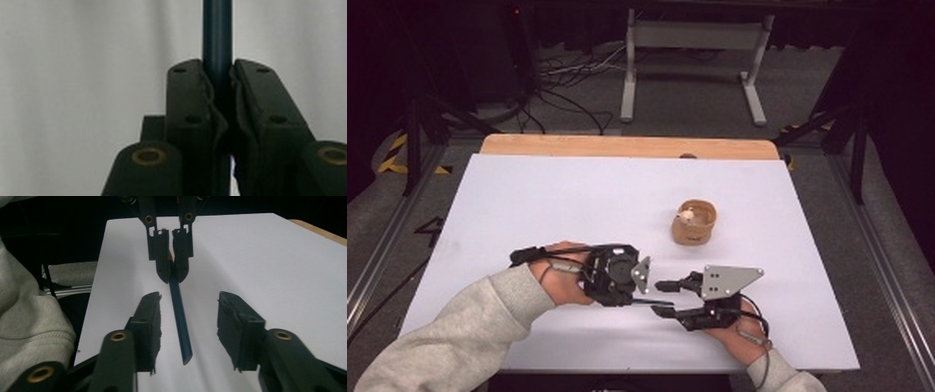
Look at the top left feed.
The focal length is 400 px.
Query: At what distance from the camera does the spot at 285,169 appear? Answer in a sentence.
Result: The distance between the lens and the spot at 285,169 is 0.078 meters.
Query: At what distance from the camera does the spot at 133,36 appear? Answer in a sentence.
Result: The distance between the lens and the spot at 133,36 is 0.174 meters.
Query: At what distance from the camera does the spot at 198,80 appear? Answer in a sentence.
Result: The distance between the lens and the spot at 198,80 is 0.096 meters.
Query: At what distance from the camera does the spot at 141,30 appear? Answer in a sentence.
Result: The distance between the lens and the spot at 141,30 is 0.174 meters.
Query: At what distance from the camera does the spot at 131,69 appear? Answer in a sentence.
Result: The distance between the lens and the spot at 131,69 is 0.175 meters.
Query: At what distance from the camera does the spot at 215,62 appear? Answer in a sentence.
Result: The distance between the lens and the spot at 215,62 is 0.096 meters.
